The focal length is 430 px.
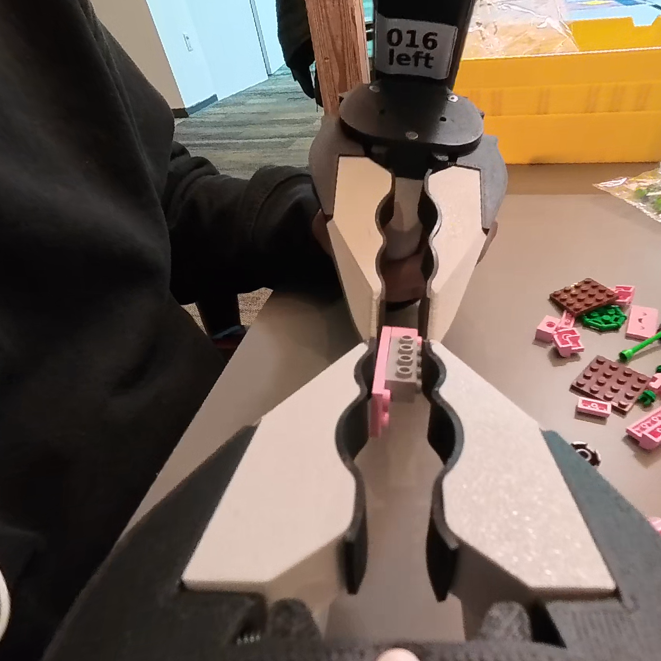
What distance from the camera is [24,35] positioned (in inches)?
9.83

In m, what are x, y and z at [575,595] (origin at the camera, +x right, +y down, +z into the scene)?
(0.036, 0.039, 0.053)

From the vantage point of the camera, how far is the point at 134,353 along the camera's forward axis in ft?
0.856

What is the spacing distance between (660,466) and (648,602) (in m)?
0.169

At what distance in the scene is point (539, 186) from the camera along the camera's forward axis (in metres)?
0.432

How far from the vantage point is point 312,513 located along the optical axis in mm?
72

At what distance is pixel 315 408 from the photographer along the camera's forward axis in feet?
0.327

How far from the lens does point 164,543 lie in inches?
2.79

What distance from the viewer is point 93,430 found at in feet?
0.740

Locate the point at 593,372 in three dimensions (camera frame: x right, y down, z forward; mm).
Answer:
(153, 25, 223)

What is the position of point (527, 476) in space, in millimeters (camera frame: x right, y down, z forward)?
(38, 28, 74)

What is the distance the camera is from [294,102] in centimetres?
410.5

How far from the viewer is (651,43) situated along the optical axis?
518 mm
